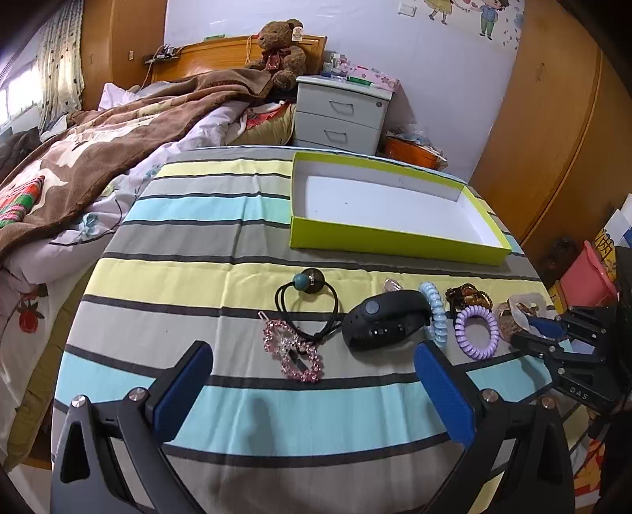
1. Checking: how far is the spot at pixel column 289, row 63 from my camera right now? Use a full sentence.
The z-distance from the camera to the spot at pixel column 289, row 63 is 79.7 cm.
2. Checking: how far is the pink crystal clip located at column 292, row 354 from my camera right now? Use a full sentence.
The z-distance from the camera to the pink crystal clip located at column 292, row 354 is 15.8 cm.
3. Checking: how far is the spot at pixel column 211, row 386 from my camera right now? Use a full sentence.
The z-distance from the camera to the spot at pixel column 211, row 386 is 13.5 cm.
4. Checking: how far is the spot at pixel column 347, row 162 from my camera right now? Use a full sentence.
The z-distance from the camera to the spot at pixel column 347, row 162 is 30.6 cm.
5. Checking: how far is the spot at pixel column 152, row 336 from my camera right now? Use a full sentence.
The z-distance from the camera to the spot at pixel column 152, row 336 is 14.7 cm.
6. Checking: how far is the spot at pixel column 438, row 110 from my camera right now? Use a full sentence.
The z-distance from the camera to the spot at pixel column 438, row 110 is 102.8 cm.
